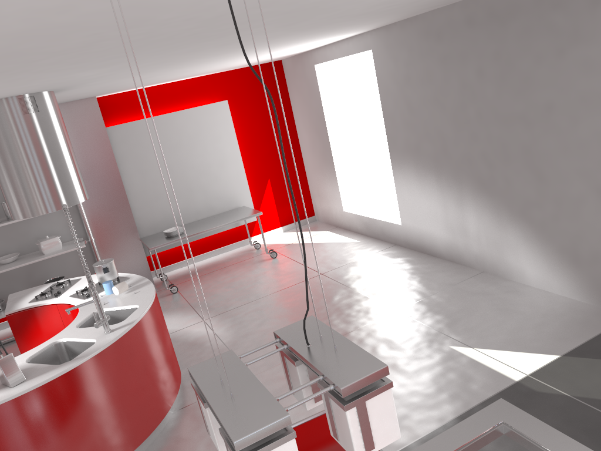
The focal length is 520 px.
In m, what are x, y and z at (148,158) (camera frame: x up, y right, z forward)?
(0.90, -2.05, 7.01)

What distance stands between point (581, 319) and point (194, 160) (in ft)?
16.9

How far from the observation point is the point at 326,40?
583cm

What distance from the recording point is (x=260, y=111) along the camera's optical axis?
26.0 ft

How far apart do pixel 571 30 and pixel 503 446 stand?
320cm

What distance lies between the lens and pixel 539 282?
472 cm

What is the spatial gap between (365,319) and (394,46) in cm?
287

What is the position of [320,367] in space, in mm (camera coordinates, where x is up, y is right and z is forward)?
(-266, 38, 974)

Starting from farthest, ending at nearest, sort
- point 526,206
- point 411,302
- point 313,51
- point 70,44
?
point 313,51
point 411,302
point 526,206
point 70,44

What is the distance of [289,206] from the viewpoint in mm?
8367

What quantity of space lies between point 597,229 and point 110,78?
13.5 feet

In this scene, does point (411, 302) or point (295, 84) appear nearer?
point (411, 302)

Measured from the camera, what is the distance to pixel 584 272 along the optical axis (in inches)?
167

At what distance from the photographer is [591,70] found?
3676 millimetres

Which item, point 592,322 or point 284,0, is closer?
point 284,0

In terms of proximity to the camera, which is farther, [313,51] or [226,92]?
[226,92]

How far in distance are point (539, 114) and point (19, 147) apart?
13.6ft

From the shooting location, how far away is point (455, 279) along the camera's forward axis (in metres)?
5.31

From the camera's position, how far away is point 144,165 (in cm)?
700

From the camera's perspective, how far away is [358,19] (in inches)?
161

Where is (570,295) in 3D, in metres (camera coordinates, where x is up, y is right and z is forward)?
(-0.59, 2.31, 4.45)

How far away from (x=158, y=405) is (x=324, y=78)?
16.2 feet

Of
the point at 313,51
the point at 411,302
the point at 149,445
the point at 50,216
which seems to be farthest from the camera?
the point at 313,51
